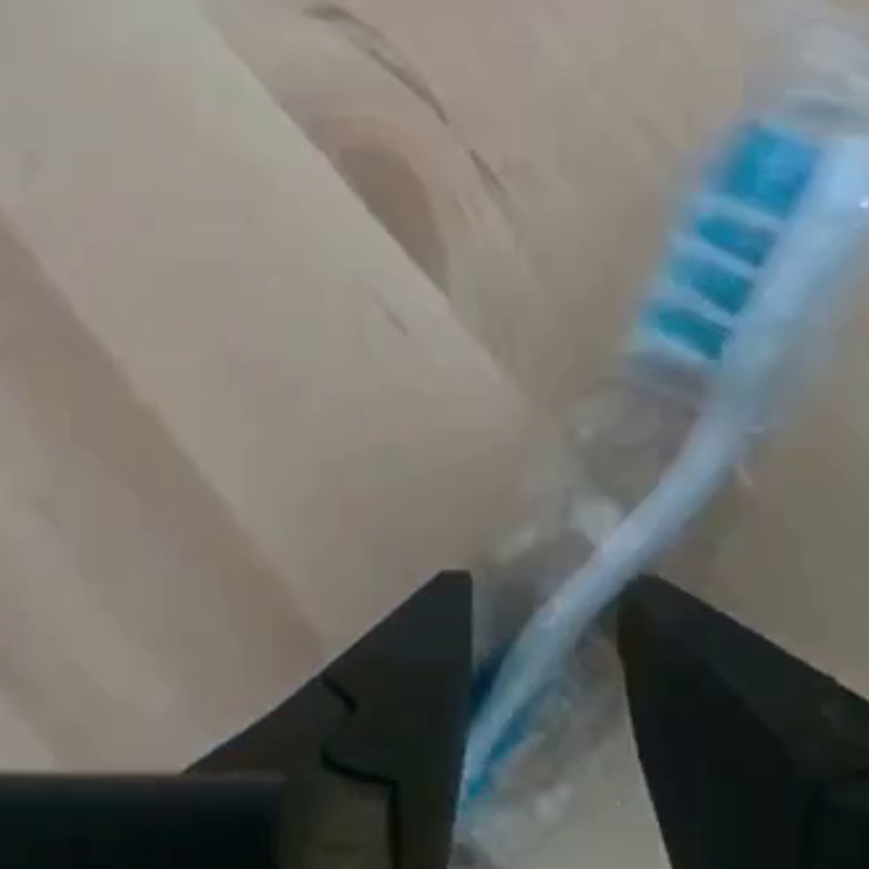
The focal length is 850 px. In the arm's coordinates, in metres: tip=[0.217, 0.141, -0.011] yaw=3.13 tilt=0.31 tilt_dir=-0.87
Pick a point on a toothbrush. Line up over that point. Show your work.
Toothbrush: at (715, 439)
Where the gripper would land: (571, 603)
Error right in the picture ≈ 0.018 m
Error up in the picture ≈ 0.021 m
Picture right, in the arm's axes = (cos(yaw), sin(yaw)) = (cos(3.13), sin(3.13)) = (-1.000, 0.012)
Picture up, in the arm's axes = (-sin(yaw), cos(yaw)) = (-0.012, -1.000)
Move = error right · picture right + error up · picture up = 0.018 · (-1.000, 0.012) + 0.021 · (-0.012, -1.000) = (-0.018, -0.021) m
New position = tip + move = (0.217, 0.141) + (-0.018, -0.021) = (0.199, 0.120) m
Distance to move = √((-0.018)² + (-0.021)²) = 0.028 m
Lined up to begin with (within 0.02 m)? 0.028 ≥ 0.02, so no
